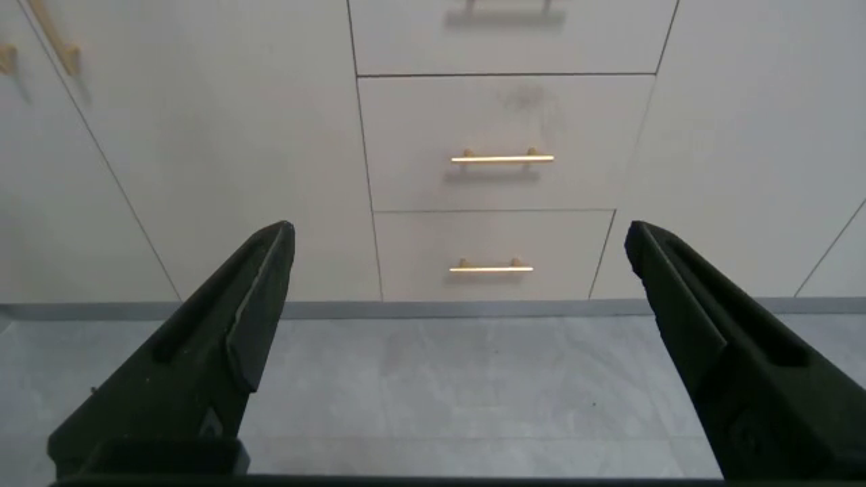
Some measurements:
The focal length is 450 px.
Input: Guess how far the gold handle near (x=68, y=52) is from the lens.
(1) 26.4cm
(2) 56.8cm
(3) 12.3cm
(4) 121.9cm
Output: 2
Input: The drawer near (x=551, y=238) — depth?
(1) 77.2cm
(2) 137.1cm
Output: 1
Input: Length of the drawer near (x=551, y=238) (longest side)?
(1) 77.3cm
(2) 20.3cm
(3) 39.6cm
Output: 3
